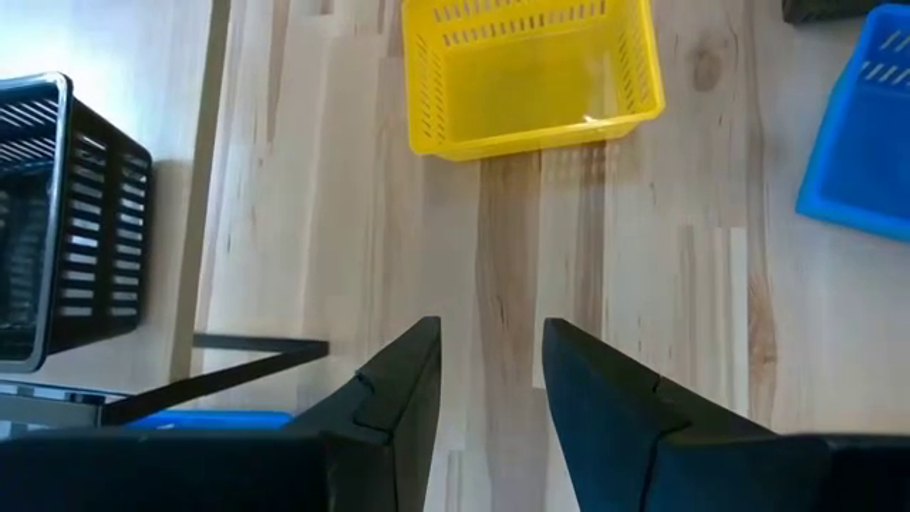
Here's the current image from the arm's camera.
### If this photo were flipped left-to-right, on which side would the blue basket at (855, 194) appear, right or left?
left

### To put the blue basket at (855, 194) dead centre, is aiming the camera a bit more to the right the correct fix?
yes

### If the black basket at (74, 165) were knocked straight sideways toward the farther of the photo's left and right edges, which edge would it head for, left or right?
right

